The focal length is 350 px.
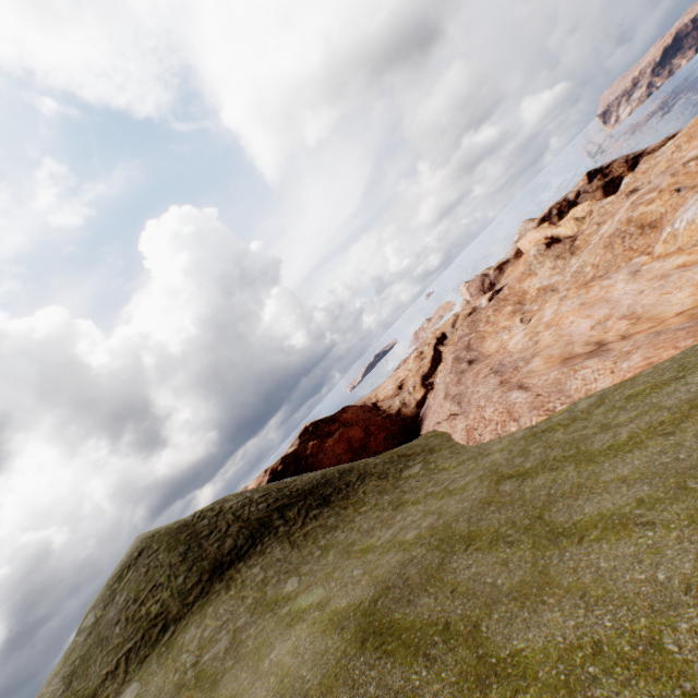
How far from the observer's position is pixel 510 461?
40.7 feet

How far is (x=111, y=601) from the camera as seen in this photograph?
18734 millimetres

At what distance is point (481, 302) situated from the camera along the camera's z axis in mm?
49219

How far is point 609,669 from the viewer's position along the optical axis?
4121mm

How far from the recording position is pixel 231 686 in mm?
10070

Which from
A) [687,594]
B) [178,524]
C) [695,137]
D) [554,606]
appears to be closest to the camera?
[687,594]

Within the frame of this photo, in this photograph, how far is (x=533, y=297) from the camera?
3556 centimetres

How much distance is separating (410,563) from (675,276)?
17939 mm

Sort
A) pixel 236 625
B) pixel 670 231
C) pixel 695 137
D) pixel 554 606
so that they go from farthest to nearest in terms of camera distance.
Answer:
pixel 695 137, pixel 670 231, pixel 236 625, pixel 554 606

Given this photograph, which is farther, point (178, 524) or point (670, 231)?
point (178, 524)

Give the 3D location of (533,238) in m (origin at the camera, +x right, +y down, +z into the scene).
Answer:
(35.26, -21.11, 66.56)

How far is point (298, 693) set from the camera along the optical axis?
22.9 feet

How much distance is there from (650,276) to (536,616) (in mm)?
19551

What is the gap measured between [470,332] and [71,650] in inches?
1550

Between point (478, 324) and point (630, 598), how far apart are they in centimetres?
3754

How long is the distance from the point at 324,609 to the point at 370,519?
20.8ft

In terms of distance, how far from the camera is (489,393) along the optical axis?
20781 mm

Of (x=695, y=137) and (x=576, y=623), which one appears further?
(x=695, y=137)

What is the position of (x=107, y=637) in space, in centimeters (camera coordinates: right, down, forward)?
(-1154, 1378, 1667)

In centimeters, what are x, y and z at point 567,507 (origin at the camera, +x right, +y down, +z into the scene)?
(497, 361, 794)

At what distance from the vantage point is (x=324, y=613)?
32.7 feet

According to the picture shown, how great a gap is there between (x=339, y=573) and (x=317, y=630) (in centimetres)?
374

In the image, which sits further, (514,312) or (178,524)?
(514,312)
